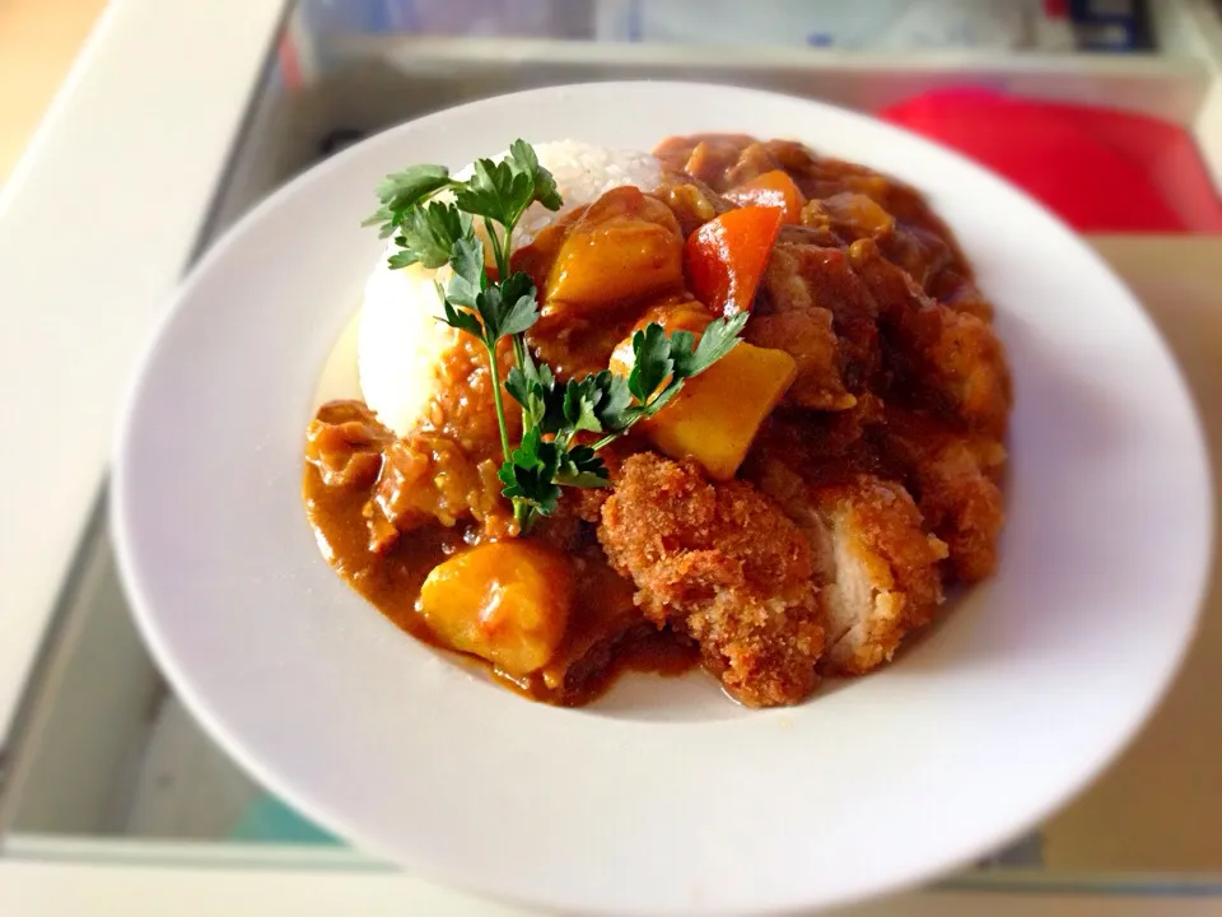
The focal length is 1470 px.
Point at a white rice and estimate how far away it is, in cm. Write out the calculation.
Position in the image: (418, 303)
Edges: (362, 382), (637, 150)
Apparent size = √((637 - 362)² + (382 - 150)²) = 360 px
Real size ≈ 10.1 cm
Distance = focal length × real size / apparent size = 1470 × 10.1 / 360 = 41.2 cm
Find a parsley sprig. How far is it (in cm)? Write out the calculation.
Position in the image: (517, 312)
Edges: (421, 167), (605, 484)
Apparent size = √((605 - 421)² + (484 - 167)²) = 367 px
Real size ≈ 8.6 cm
Distance = focal length × real size / apparent size = 1470 × 8.6 / 367 = 34.4 cm
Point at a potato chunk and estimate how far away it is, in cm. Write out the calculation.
Position in the image: (723, 409)
Edges: (670, 456), (786, 353)
Apparent size = √((786 - 670)² + (456 - 353)²) = 155 px
Real size ≈ 3.7 cm
Distance = focal length × real size / apparent size = 1470 × 3.7 / 155 = 35.1 cm
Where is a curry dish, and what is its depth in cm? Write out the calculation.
Position in the image: (722, 466)
Edges: (355, 589), (987, 319)
Apparent size = √((987 - 355)² + (589 - 319)²) = 687 px
Real size ≈ 17.2 cm
Distance = focal length × real size / apparent size = 1470 × 17.2 / 687 = 36.8 cm
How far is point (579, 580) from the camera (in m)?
0.359
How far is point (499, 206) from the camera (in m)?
0.356
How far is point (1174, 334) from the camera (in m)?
0.407
